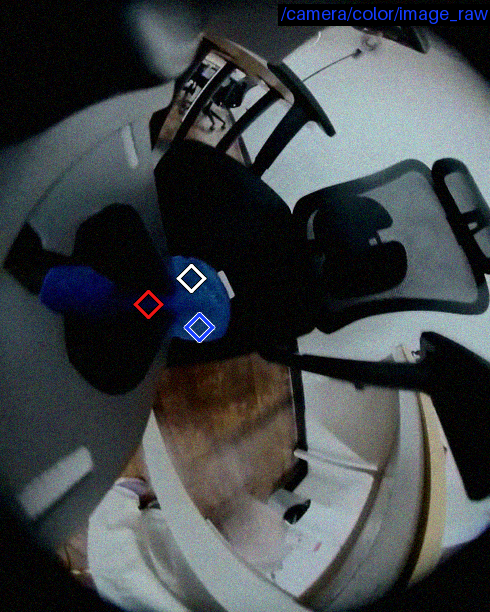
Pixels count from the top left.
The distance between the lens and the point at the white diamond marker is 11.4 cm.
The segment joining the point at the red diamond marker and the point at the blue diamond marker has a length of 4.3 cm.
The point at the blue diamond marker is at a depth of 11.4 cm.
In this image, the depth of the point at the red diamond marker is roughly 9.7 cm.
